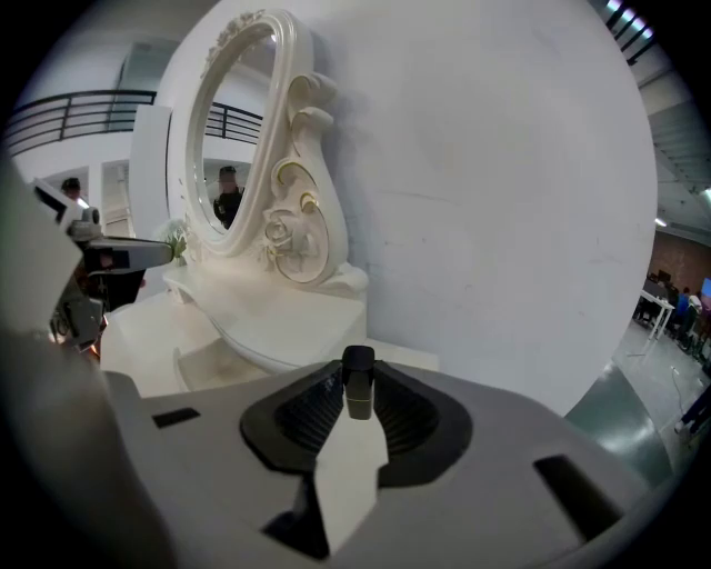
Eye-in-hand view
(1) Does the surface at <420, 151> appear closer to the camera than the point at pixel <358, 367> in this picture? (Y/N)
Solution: N
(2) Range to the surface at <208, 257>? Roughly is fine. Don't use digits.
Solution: Forty-one centimetres
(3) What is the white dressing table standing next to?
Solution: It is standing next to a plain, pale wall.
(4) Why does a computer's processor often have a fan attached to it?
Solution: The fan helps carry away heat so the processor doesn't get too hot.
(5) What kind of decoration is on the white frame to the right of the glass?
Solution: It has carved scrolls and a flower-like shape, with some gold-coloured accents.
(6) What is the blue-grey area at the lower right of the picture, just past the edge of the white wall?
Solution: It is a shiny dark greenish section of the floor.
